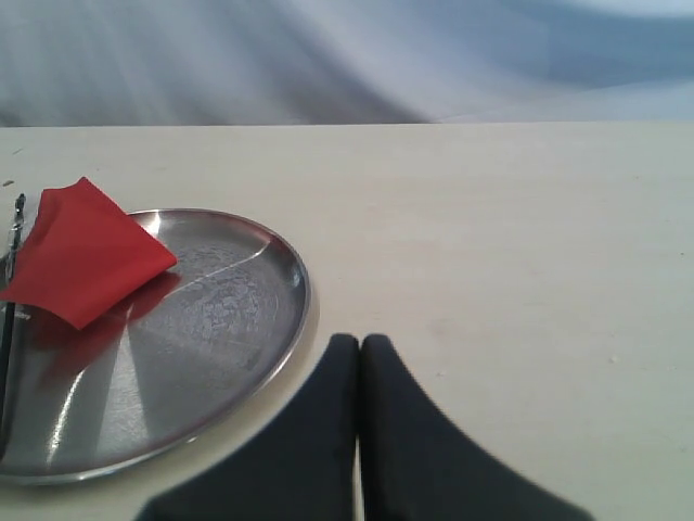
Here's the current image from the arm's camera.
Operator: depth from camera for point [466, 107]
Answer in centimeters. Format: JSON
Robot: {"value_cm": 110}
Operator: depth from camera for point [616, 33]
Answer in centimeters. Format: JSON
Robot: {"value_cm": 97}
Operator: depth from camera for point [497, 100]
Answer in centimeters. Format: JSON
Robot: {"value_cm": 108}
